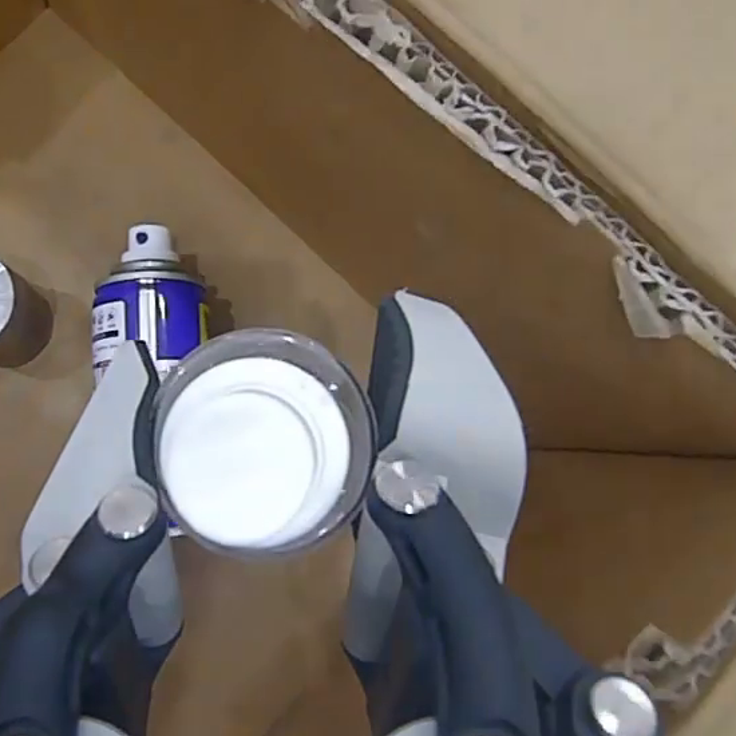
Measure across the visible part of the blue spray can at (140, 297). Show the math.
True size ≈ 4.2 cm
Opposite edges: (94, 297), (208, 297)
Size in pixels = 208 - 94 = 114 px
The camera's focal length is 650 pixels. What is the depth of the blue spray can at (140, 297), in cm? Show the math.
Depth = focal length · true size / size in pixels = 650 · 4.2 / 114 = 23.9 cm
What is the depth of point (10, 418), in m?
0.264
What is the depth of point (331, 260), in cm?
27.3
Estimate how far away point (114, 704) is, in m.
0.076
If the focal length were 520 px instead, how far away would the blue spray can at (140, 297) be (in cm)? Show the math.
Depth = focal length · true size / size in pixels = 520 · 4.2 / 114 = 19.2 cm
